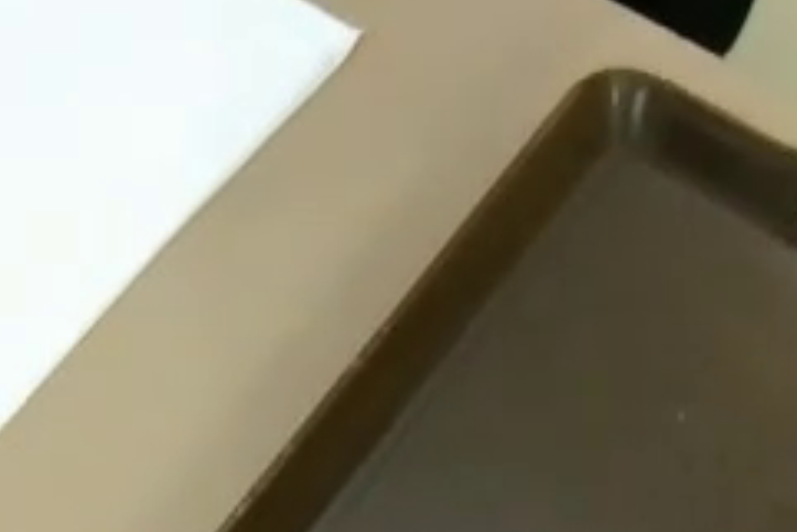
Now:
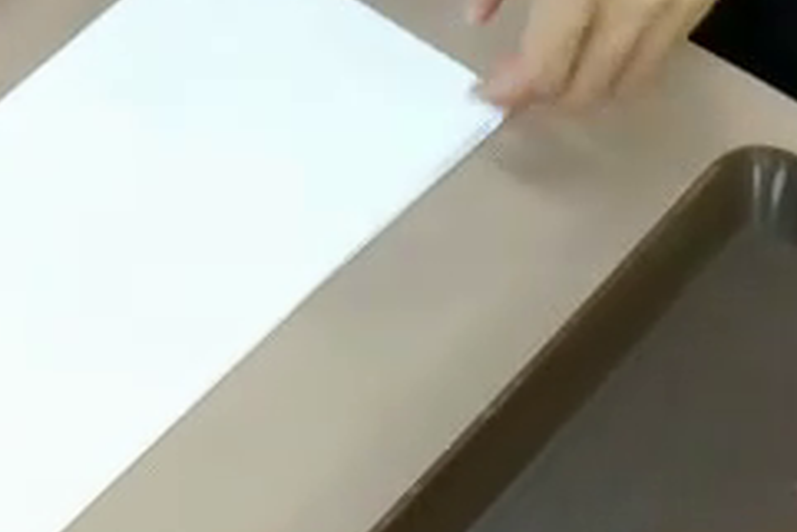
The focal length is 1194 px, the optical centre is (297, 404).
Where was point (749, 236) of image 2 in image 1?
[612, 160]
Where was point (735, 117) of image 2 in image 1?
[581, 34]
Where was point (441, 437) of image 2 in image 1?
[309, 389]
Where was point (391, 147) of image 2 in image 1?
[235, 89]
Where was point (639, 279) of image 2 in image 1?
[504, 213]
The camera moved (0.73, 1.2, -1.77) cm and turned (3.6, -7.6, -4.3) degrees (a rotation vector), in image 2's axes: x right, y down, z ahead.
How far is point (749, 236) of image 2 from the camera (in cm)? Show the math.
In image 1: (612, 160)
Lens distortion: too large to triangulate
Depth by eye ≈ 46.6 cm
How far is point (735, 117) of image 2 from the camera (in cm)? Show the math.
In image 1: (581, 34)
Lens distortion: too large to triangulate
Depth by eye ≈ 49.9 cm
